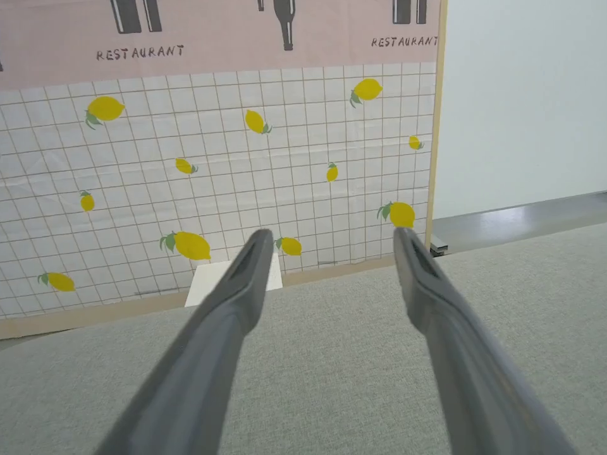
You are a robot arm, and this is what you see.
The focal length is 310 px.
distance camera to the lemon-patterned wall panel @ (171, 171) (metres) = 0.743
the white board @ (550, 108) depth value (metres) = 1.035
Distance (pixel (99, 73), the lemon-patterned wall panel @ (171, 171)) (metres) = 0.240
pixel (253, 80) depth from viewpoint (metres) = 0.691
